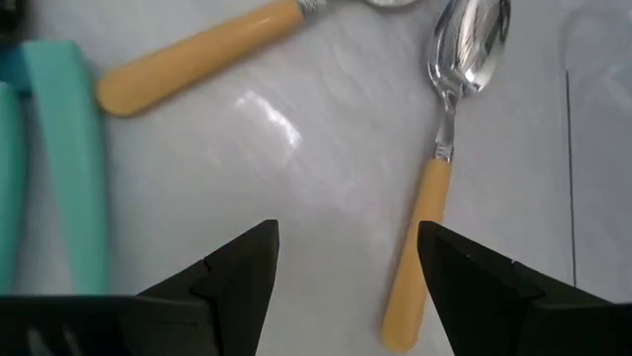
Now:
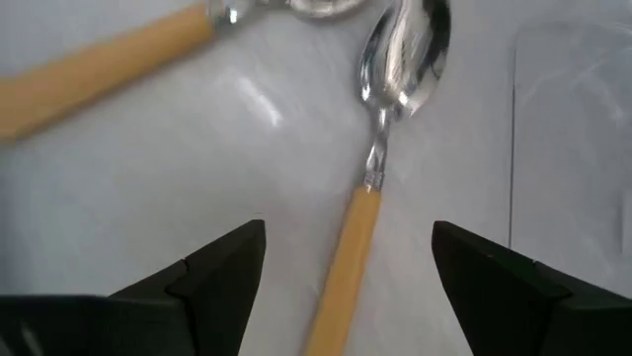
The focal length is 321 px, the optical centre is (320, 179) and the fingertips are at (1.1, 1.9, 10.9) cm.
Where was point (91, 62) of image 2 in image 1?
[198, 47]
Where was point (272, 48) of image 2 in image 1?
[348, 35]
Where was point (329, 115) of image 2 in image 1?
[399, 96]
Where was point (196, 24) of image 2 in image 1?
[286, 12]
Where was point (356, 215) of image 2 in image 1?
[429, 183]
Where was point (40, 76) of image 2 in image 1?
[155, 61]
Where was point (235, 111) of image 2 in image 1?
[317, 93]
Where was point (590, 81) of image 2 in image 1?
out of view
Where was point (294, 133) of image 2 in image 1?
[370, 114]
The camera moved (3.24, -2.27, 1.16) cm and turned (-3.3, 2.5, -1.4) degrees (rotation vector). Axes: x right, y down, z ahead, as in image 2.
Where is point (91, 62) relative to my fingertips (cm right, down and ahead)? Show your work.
Match in image 1: (198, 47)
Lens distortion: small
Without the rotation = (198, 47) rotated by (3.3, -2.5, 1.4) degrees = (182, 19)
Shift in x = 182 - 91 = 91 px
Pixels from centre = 182 - 320 = -138 px
Depth = (focal length × move right - pixels from centre × move ahead) / shift = (321 × 3.24 - (-138) × 1.16) / 91 = (1040.04 - (-160.08)) / 91 = 1200.12 / 91 = 13.2 cm
Right of the camera = (x - centre x) × depth / focal length = (91 - 320) × 13.2 / 321 = -9.4 cm
Down from the camera = (y - centre y) × depth / focal length = (62 - 179) × 13.2 / 321 = -4.8 cm
From the fingertips = (right, down, depth) - fingertips = (-9.4, -4.8, 13.2) - (1.1, 1.9, 10.9) = (-10.5, -6.7, 2.3) cm
Is that point where the fingertips would close? no
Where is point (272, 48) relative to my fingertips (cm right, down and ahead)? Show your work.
Match in image 1: (348, 35)
Lens distortion: small
Without the rotation = (348, 35) rotated by (3.3, -2.5, 1.4) degrees = (338, 13)
Shift in x = 338 - 272 = 66 px
Pixels from centre = 338 - 320 = 18 px
Depth = (focal length × move right - pixels from centre × move ahead) / shift = (321 × 3.24 - 18 × 1.16) / 66 = (1040.04 - 20.88) / 66 = 1019.16 / 66 = 15.4 cm
Right of the camera = (x - centre x) × depth / focal length = (272 - 320) × 15.4 / 321 = -2.3 cm
Down from the camera = (y - centre y) × depth / focal length = (48 - 179) × 15.4 / 321 = -6.3 cm
From the fingertips = (right, down, depth) - fingertips = (-2.3, -6.3, 15.4) - (1.1, 1.9, 10.9) = (-3.4, -8.2, 4.5) cm
Is that point where the fingertips would close? no
